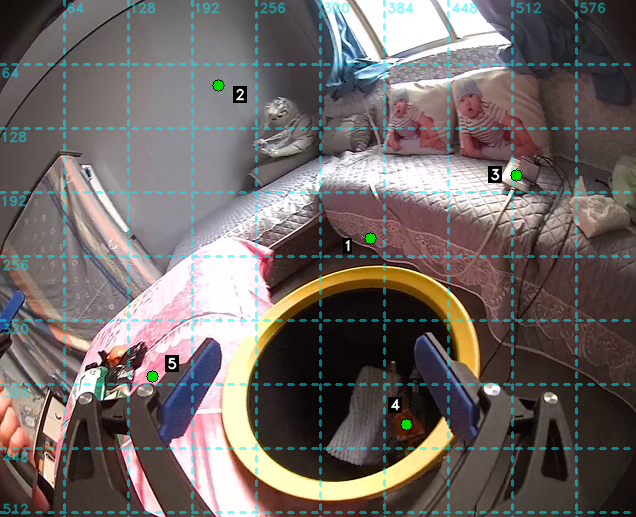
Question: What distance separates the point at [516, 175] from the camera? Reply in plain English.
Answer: The depth at the point at [516, 175] is 43.1 cm.

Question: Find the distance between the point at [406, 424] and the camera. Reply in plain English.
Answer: The point at [406, 424] is at a depth of 27.9 cm.

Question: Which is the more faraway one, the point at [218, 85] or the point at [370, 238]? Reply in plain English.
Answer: Comparing how far the point at [218, 85] and the point at [370, 238] are from the camera, the farther is the point at [218, 85].

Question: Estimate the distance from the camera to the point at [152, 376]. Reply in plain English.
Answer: The distance between the camera and the point at [152, 376] comes out to 27.9 cm.

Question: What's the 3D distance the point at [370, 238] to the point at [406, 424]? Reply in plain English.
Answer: The actual distance between the point at [370, 238] and the point at [406, 424] is close to 74.3 cm.

